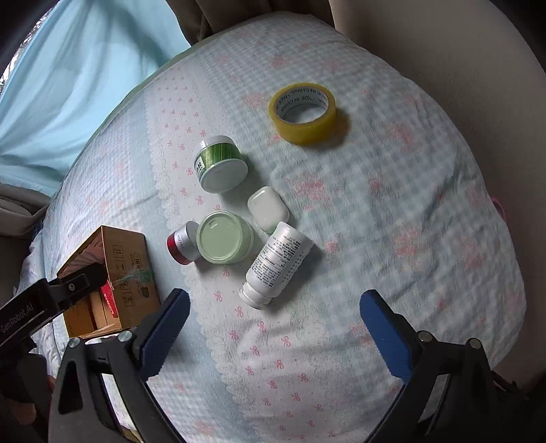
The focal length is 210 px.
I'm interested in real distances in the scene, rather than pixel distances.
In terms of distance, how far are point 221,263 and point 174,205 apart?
157mm

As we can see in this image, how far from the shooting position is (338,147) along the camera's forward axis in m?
0.263

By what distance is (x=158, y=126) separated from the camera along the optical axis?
0.373 meters

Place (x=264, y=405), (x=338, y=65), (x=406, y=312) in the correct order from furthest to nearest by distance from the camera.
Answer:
1. (x=338, y=65)
2. (x=264, y=405)
3. (x=406, y=312)

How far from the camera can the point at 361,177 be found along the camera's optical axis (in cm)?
25.0

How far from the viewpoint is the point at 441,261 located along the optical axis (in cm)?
20.4

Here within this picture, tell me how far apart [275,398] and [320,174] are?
325mm

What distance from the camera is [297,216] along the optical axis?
272mm

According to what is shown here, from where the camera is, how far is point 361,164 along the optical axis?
251 millimetres

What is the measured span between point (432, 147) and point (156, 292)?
1.652 ft

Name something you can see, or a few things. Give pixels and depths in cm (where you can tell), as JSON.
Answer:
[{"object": "box", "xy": [126, 269], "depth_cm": 26.9}, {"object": "beige wall", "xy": [444, 61]}, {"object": "white bottle", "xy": [278, 264], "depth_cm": 23.0}, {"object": "light blue curtain", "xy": [75, 75]}]

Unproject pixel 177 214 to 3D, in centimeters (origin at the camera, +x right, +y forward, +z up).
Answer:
(-16.0, 32.7, 3.2)

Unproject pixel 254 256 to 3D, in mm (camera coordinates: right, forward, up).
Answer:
(-26, 285, -31)

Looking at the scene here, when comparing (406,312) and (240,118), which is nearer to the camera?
(406,312)

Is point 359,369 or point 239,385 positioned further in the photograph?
point 239,385

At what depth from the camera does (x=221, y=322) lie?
10.91 inches

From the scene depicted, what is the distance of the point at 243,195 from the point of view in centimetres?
29.7

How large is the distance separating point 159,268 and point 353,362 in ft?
1.103
